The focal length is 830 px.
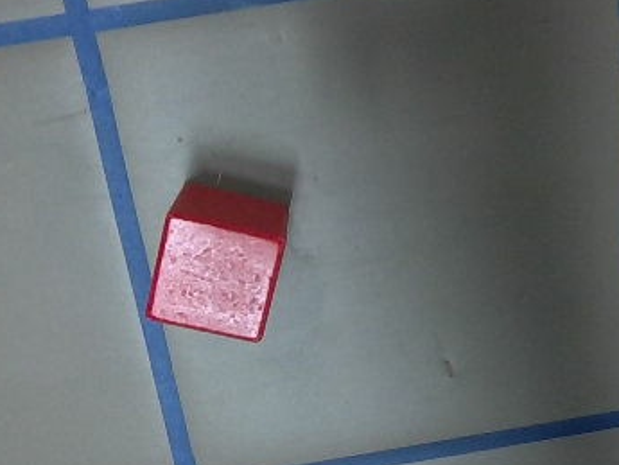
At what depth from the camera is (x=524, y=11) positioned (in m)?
0.359

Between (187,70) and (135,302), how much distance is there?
0.373 ft

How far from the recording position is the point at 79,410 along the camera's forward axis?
42.0 cm

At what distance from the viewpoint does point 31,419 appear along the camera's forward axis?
42.2 centimetres

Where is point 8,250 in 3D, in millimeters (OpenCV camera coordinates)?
(-139, 8, 395)

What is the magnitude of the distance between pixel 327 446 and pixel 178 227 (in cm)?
15.3

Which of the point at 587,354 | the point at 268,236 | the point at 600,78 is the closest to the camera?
the point at 268,236

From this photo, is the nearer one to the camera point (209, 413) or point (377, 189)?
point (377, 189)

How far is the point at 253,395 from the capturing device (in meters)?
0.418

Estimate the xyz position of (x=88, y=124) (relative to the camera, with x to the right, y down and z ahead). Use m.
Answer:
(-0.098, -0.048, 0.376)

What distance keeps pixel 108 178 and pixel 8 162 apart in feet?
0.146

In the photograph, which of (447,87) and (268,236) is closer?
(268,236)

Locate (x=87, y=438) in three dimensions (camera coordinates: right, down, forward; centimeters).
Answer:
(-11.0, 10.2, 42.5)

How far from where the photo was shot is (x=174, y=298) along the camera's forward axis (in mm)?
349

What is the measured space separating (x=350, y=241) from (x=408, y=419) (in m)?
0.099

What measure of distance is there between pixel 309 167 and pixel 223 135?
0.137 feet

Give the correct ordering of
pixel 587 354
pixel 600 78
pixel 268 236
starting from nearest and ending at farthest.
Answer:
pixel 268 236
pixel 600 78
pixel 587 354

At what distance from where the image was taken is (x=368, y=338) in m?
0.409

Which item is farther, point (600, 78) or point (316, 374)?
point (316, 374)

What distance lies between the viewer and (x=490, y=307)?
0.404 m

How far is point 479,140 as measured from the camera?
1.239ft

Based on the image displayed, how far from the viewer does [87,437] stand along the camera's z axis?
42.5 cm

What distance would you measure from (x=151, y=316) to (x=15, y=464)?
0.136 m
